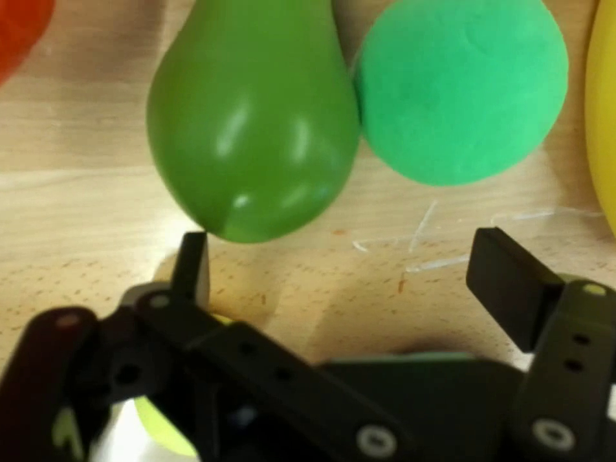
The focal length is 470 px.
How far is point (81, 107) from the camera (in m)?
0.174
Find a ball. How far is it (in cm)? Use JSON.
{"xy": [462, 68], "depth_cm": 12.3}
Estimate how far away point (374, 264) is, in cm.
22.2
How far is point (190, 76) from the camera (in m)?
0.126
